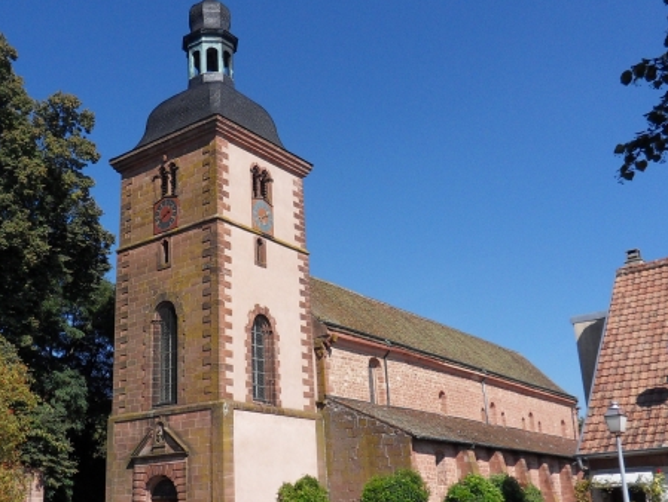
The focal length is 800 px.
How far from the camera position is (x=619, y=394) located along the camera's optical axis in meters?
17.9

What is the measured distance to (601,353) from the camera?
19.2 m

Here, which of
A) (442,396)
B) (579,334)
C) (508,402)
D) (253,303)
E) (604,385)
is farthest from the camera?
(508,402)

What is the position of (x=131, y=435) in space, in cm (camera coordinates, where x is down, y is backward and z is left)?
(621, -2622, 681)

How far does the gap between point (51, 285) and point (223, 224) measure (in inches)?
286

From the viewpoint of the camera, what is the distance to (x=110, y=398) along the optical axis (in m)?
33.0

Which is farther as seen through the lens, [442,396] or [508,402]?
[508,402]

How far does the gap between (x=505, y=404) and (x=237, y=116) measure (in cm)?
2231

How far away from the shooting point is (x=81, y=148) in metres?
28.8

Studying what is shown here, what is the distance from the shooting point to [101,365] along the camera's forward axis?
33613 mm

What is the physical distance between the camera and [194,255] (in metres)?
26.7

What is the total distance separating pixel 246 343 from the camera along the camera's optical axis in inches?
1030

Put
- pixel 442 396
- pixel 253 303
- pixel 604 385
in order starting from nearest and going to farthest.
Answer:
pixel 604 385 → pixel 253 303 → pixel 442 396

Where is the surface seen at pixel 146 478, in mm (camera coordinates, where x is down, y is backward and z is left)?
(7401, -25303, 6091)

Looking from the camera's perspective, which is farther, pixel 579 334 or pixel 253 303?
pixel 253 303

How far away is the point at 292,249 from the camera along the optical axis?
2962 cm

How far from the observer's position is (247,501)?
78.6ft

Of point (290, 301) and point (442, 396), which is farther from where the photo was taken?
point (442, 396)

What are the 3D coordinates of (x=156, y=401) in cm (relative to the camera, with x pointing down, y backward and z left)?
(506, -2633, 596)

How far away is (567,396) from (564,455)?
14.3 metres

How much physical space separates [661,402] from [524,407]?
27.8 metres

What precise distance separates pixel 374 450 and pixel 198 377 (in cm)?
620

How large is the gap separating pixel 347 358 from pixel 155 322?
24.7ft
